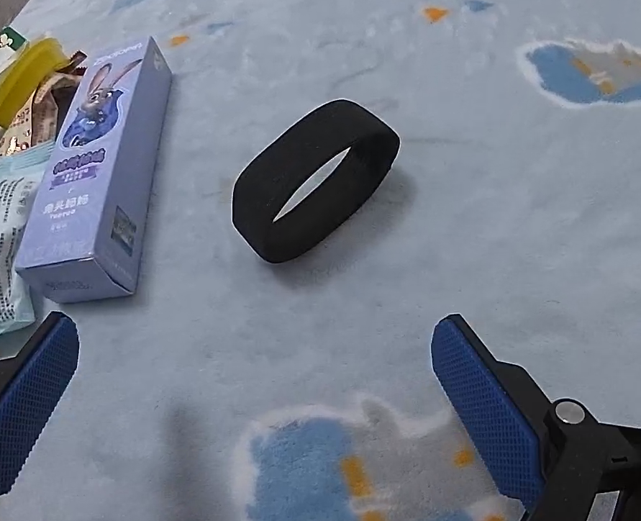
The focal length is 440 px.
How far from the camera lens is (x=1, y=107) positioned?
0.21 metres

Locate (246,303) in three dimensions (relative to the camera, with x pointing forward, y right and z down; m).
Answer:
(0.160, -0.027, 0.016)

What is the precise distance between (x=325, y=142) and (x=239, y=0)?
8.33 inches

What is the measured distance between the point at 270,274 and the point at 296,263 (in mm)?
10

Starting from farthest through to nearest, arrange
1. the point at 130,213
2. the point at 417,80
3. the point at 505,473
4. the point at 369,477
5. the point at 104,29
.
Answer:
the point at 104,29
the point at 417,80
the point at 130,213
the point at 369,477
the point at 505,473

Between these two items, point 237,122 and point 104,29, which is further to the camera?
point 104,29

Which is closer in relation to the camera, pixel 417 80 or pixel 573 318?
pixel 573 318

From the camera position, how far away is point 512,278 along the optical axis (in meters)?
0.14

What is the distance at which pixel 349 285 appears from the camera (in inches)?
6.15

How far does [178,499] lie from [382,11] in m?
0.27

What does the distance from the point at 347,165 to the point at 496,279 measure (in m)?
0.07

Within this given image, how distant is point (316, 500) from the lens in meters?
0.12

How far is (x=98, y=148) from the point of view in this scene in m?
0.17

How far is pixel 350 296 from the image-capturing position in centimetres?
15.4

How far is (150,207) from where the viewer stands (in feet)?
0.63

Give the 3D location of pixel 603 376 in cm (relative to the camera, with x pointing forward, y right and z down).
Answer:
(12.1, 9.4, 4.1)

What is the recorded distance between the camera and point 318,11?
248 millimetres

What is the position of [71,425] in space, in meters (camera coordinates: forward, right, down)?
(0.145, -0.093, 0.068)

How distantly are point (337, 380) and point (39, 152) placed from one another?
18.2 centimetres

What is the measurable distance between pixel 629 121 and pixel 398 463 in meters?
0.18

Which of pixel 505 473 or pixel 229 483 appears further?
pixel 229 483

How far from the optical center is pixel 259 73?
226 millimetres

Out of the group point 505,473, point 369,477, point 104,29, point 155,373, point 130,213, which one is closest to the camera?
point 505,473
